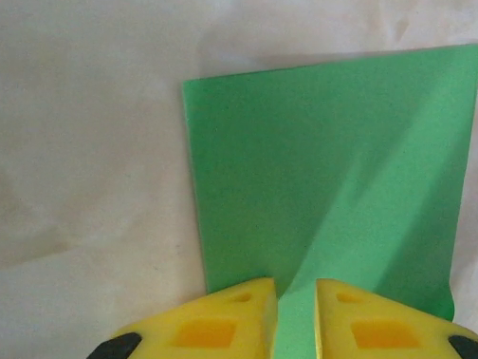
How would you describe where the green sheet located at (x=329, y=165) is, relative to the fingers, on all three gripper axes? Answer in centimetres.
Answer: Right by 0.9 centimetres, up by 3.0 centimetres, forward by 1.4 centimetres
